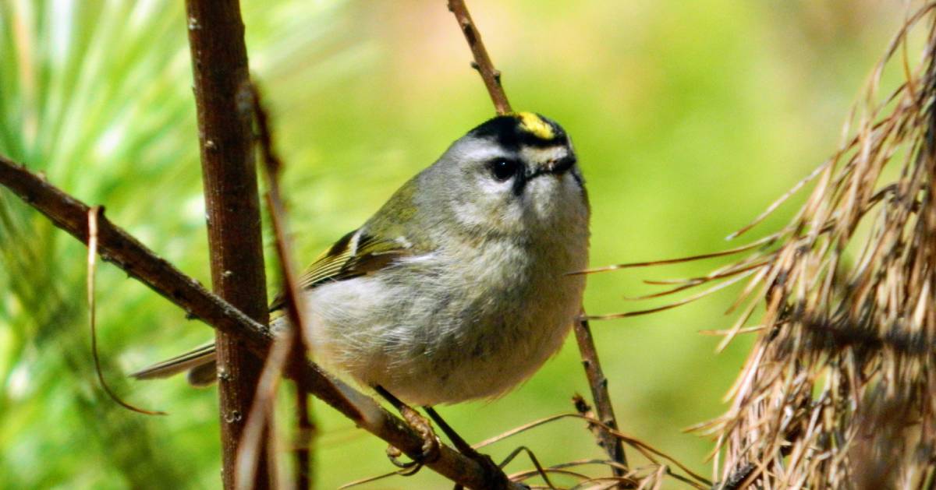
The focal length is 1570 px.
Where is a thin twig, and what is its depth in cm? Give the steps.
Position in the image: (598, 396)
Endpoints: (583, 309), (618, 476)
Apparent size = √((618 - 583)² + (476 - 309)²) = 171 px
Real size ≈ 3.1 cm
Distance from the camera = focal length × real size / apparent size = 1570 × 3.1 / 171 = 28.5 cm
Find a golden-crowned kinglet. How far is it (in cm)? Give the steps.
Position in the image: (453, 273)
Endpoints: (142, 378), (580, 183)
Apparent size = √((580 - 142)² + (378 - 183)²) = 479 px
Real size ≈ 9.9 cm
Distance from the camera = focal length × real size / apparent size = 1570 × 9.9 / 479 = 32.4 cm
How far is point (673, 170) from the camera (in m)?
0.440
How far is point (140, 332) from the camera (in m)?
0.289
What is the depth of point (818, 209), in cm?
24.0
